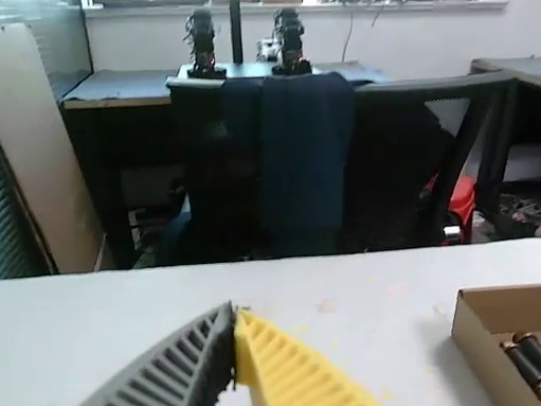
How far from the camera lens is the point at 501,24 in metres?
2.077

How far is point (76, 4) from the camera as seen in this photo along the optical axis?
1.800m

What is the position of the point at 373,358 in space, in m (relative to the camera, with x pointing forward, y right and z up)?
(0.386, 0.083, -0.126)

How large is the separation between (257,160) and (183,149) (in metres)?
0.131

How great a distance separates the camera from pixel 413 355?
38.8cm

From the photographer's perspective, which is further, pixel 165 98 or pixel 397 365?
pixel 165 98

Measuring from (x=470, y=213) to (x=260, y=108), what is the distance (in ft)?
3.545

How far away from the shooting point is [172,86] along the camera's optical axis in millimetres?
596

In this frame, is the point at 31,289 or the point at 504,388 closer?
the point at 504,388

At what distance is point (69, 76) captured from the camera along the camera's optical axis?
5.169 feet

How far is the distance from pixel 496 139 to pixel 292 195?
1.835 meters

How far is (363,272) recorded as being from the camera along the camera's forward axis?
49.5 centimetres

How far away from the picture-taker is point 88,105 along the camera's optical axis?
145.4 centimetres

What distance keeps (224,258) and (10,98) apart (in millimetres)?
652

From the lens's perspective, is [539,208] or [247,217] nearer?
[247,217]

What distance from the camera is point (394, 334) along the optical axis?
0.410 meters

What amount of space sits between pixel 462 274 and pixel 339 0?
66.57 inches

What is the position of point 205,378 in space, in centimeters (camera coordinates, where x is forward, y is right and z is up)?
(9.5, -1.3, -3.5)

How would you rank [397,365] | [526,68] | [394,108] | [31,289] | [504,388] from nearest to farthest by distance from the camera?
[504,388] → [397,365] → [31,289] → [394,108] → [526,68]

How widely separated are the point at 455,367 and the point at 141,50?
1.836 metres

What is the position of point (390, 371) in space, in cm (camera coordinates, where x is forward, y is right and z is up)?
(37.4, 9.4, -13.2)

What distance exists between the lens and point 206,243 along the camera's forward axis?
0.743 m

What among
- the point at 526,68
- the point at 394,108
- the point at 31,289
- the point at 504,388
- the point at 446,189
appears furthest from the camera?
the point at 526,68
